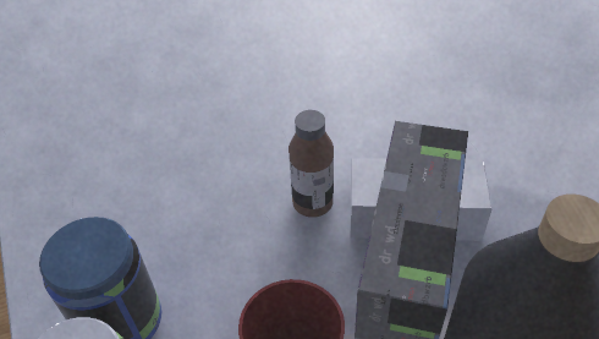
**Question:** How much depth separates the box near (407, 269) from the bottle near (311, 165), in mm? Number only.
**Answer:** 220

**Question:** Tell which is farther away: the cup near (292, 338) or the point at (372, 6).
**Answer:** point at (372, 6)

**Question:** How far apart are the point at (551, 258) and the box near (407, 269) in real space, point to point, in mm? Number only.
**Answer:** 117

